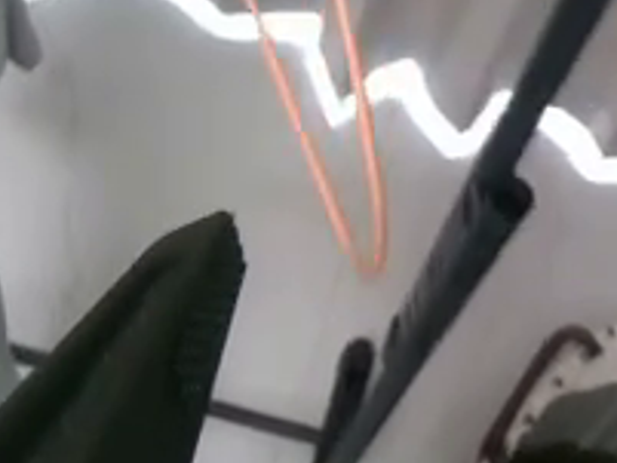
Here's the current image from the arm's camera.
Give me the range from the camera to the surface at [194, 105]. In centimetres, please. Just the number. 140
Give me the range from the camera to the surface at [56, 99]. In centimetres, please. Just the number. 138
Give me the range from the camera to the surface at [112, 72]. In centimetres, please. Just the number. 141
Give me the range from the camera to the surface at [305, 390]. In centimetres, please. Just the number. 123
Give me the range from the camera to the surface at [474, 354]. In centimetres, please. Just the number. 129
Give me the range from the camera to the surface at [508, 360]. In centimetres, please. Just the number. 129
